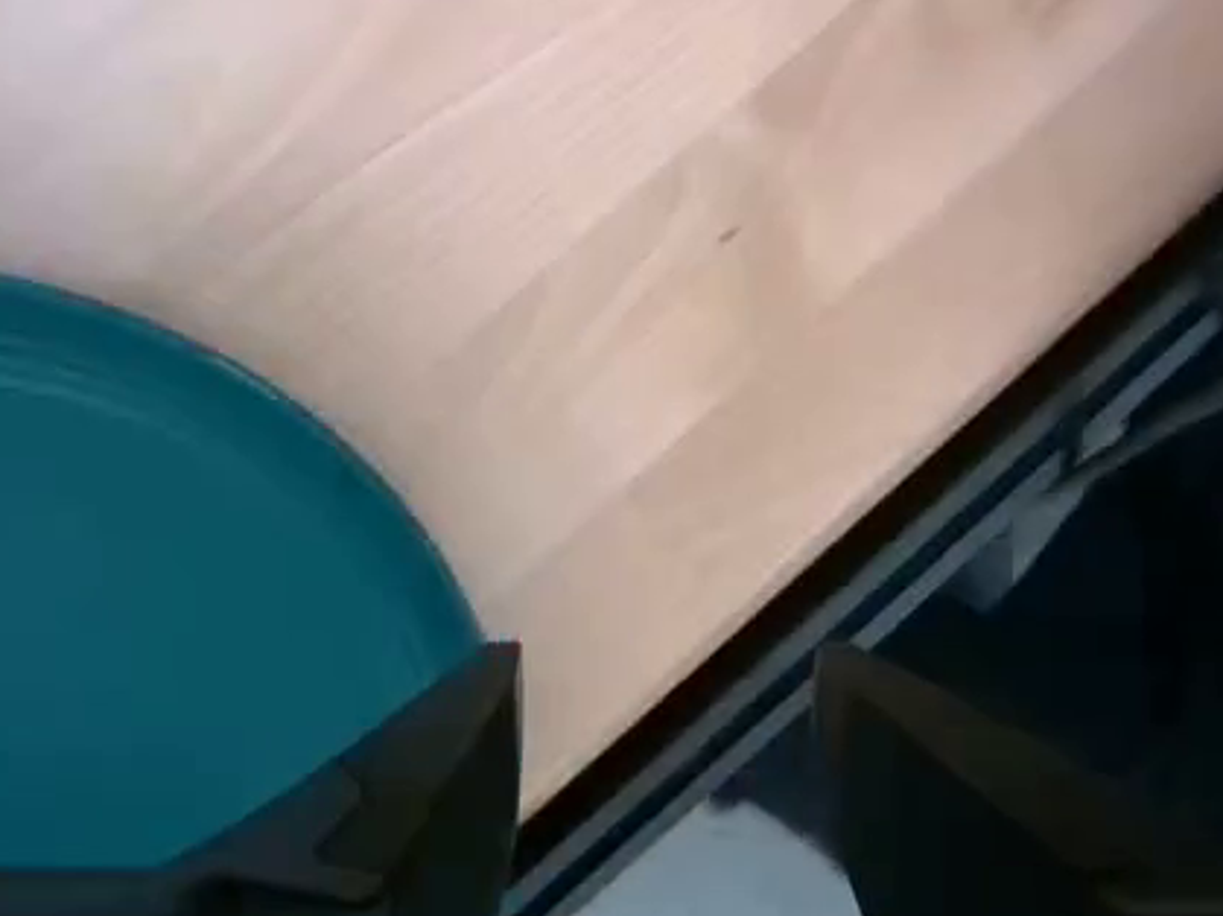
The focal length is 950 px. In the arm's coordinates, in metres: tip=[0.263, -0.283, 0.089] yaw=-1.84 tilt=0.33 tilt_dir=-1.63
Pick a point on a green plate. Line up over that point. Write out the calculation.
Green plate: pixel (48, 593)
Where the gripper would land: (473, 476)
Offset right in the picture: about -0.084 m
Offset up in the picture: about -0.014 m
Picture right, in the arm's axes = (cos(yaw), sin(yaw)) = (cos(-1.84), sin(-1.84)) = (-0.266, -0.964)
Picture up, in the arm's axes = (-sin(yaw), cos(yaw)) = (0.964, -0.266)
Move = offset right * picture right + offset up * picture up = -0.084 * (-0.266, -0.964) + (-0.014) * (0.964, -0.266) = (0.009, 0.085) m
Target = tip + move = (0.263, -0.283) + (0.009, 0.085) = (0.272, -0.198) m
Length of the move = sqrt(0.009^2 + 0.085^2) = 0.085 m
Lined up to begin with (within 0.02 m)? 0.085 >= 0.02, so no
